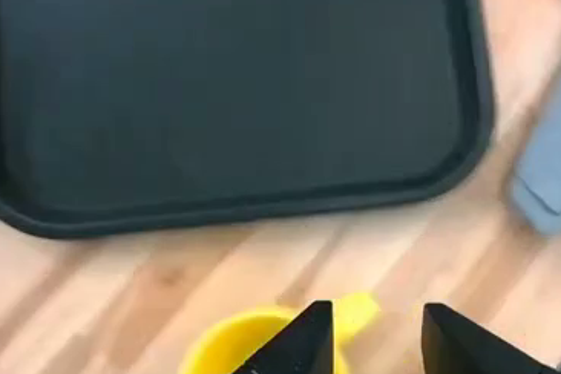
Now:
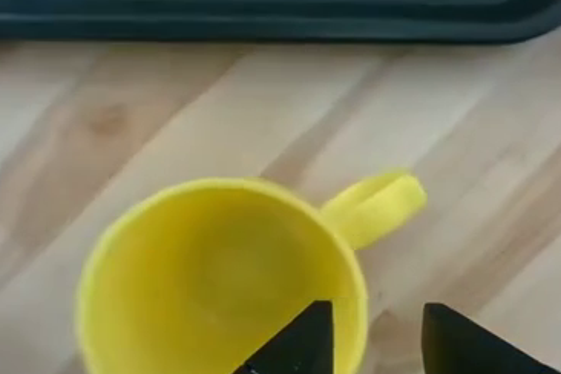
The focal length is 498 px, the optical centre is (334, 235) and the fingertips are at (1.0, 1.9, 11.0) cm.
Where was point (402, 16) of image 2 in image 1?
[355, 193]
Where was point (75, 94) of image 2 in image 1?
[149, 263]
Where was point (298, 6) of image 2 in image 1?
[288, 194]
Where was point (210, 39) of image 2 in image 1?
[234, 221]
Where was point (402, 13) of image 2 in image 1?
[355, 191]
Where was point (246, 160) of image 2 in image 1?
[262, 294]
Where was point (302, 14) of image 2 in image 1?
[291, 200]
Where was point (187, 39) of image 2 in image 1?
[220, 222]
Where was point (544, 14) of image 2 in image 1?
[449, 177]
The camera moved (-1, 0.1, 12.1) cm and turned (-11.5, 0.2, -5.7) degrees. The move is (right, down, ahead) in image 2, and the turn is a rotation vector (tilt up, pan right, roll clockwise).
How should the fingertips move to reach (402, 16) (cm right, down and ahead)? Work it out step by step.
Same point in image 1: (355, 193)
Lens distortion: small
Corrected for the turn = (355, 193) rotated by (11.5, -0.2, 5.7) degrees = (363, 92)
Shift in y = 92 − 16 = 76 px
Pixels from centre = 92 − 235 = -143 px
Depth = (focal length × move down − pixels from centre × move ahead) ÷ shift = (498 × 0.1 − (-143) × 12.1) ÷ 76 = (49.8 − (-1730.3)) ÷ 76 = 1780.1 ÷ 76 = 23.4 cm
Right of the camera = (x − centre x) × depth ÷ focal length = (402 − 334) × 23.4 ÷ 498 = 3.2 cm
Down from the camera = (y − centre y) × depth ÷ focal length = (16 − 235) × 23.4 ÷ 498 = -10.3 cm
Offset = (right, down, depth) − fingertips = (3.2, -10.3, 23.4) − (1.0, 1.9, 11.0) = (2.2, -12.2, 12.4) cm
Between the fingers? no
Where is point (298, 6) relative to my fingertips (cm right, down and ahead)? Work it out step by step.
Same point in image 1: (288, 194)
Lens distortion: small
Corrected for the turn = (288, 194) rotated by (11.5, -0.2, 5.7) degrees = (294, 86)
Shift in y = 86 − 6 = 80 px
Pixels from centre = 86 − 235 = -149 px
Depth = (focal length × move down − pixels from centre × move ahead) ÷ shift = (498 × 0.1 − (-149) × 12.1) ÷ 80 = (49.8 − (-1802.9)) ÷ 80 = 1852.7 ÷ 80 = 23.2 cm
Right of the camera = (x − centre x) × depth ÷ focal length = (298 − 334) × 23.2 ÷ 498 = -1.7 cm
Down from the camera = (y − centre y) × depth ÷ focal length = (6 − 235) × 23.2 ÷ 498 = -10.7 cm
Offset = (right, down, depth) − fingertips = (-1.7, -10.7, 23.2) − (1.0, 1.9, 11.0) = (-2.7, -12.6, 12.2) cm
Between the fingers? no
